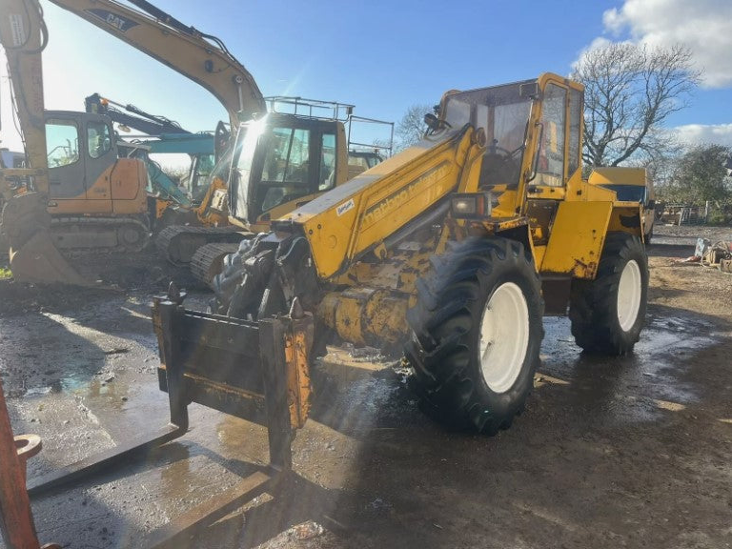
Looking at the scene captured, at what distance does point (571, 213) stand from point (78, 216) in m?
10.0

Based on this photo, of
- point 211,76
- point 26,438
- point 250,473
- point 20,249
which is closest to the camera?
point 26,438

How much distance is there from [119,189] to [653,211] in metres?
19.1

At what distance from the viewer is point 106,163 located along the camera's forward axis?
1127 centimetres

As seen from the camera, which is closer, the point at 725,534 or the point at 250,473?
the point at 725,534

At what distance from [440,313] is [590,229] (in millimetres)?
2726

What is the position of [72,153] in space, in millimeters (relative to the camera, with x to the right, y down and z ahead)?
(-6084, -2503, 10940)

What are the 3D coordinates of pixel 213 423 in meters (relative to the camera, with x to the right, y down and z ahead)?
(-1.19, 1.16, 4.08)

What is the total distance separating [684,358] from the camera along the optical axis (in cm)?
594

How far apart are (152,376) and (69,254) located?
287 inches

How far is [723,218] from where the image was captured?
31301mm

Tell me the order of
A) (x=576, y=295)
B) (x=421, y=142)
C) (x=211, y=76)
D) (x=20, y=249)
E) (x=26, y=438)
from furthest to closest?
1. (x=211, y=76)
2. (x=20, y=249)
3. (x=576, y=295)
4. (x=421, y=142)
5. (x=26, y=438)

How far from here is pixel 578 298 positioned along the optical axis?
19.2 ft

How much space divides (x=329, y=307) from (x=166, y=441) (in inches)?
57.4

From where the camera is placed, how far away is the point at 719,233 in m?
24.3

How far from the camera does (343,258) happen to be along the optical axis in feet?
13.1

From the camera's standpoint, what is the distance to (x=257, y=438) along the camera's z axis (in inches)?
151

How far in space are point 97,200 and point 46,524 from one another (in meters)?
9.85

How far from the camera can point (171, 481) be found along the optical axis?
3.26m

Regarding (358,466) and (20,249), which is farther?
(20,249)

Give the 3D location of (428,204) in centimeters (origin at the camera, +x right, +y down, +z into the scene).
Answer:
(53, -59, 448)

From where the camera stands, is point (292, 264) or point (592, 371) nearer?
point (292, 264)

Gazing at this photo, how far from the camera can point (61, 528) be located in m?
2.81
